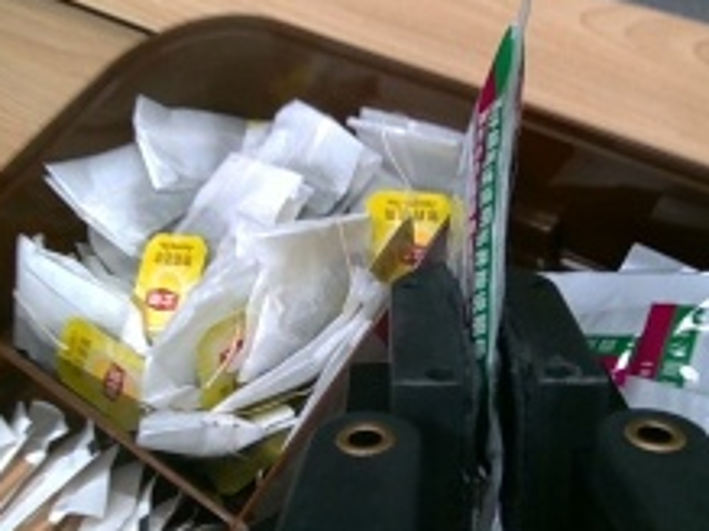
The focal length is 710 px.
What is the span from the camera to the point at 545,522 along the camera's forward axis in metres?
0.08

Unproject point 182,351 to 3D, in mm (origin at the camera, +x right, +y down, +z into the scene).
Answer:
(-43, 22, 183)

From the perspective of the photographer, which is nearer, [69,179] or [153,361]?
[153,361]

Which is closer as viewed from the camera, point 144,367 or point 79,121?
point 144,367

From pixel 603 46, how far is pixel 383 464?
0.840 ft

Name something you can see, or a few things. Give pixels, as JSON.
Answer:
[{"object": "green-and-white sachet", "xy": [493, 160]}]

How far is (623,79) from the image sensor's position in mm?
266

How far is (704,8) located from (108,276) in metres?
1.23

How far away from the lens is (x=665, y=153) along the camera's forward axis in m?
0.17

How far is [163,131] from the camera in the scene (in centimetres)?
24.0

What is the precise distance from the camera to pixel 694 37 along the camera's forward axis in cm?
26.9

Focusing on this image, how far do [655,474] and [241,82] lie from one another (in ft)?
0.70

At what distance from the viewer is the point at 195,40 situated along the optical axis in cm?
24.0

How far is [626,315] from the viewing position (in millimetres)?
169

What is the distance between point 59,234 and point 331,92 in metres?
0.10

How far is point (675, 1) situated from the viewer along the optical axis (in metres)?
1.18

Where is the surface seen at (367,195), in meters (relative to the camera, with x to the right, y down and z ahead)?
(0.004, -0.021, 0.215)

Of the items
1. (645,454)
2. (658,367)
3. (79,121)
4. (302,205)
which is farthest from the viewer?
(79,121)
